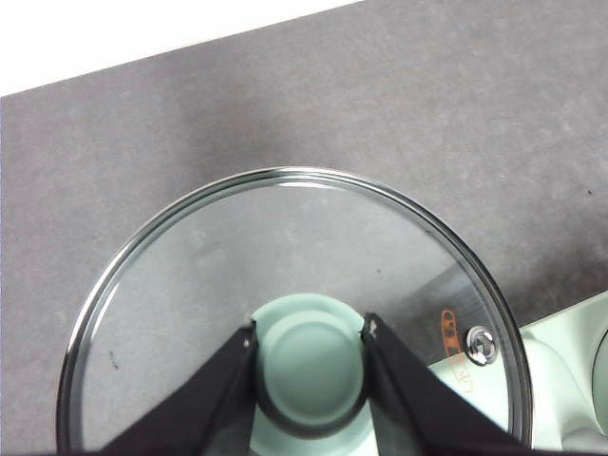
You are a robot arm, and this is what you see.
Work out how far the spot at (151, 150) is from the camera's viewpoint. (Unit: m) 0.411m
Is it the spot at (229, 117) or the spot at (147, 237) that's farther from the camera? the spot at (229, 117)
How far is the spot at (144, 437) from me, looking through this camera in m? 0.070m
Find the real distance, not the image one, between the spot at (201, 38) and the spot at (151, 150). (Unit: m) 0.135m
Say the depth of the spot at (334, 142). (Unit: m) 0.424m
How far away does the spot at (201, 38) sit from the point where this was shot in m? 0.451m
